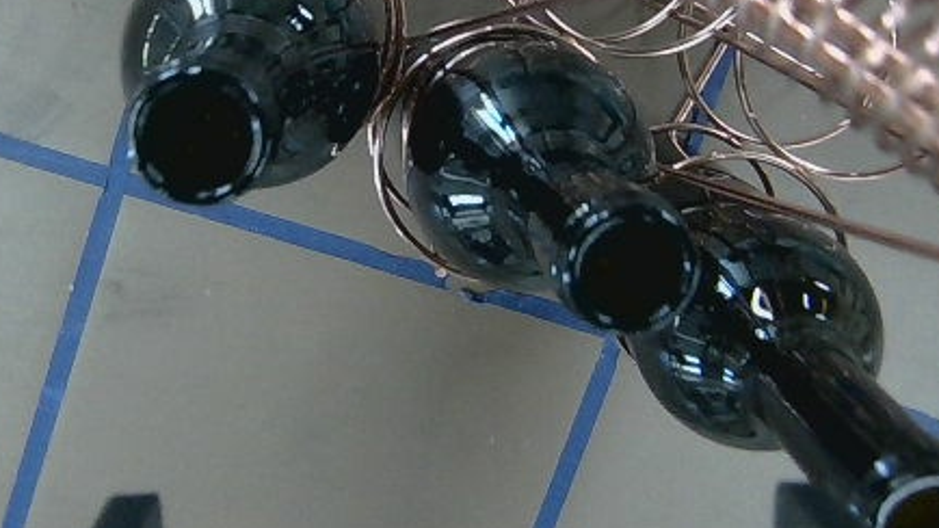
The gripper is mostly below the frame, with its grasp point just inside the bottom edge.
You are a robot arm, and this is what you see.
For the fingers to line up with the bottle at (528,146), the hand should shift 2.3 cm right.
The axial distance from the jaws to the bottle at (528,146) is 9.8 cm.
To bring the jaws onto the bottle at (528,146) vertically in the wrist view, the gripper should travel 4.9 cm up.
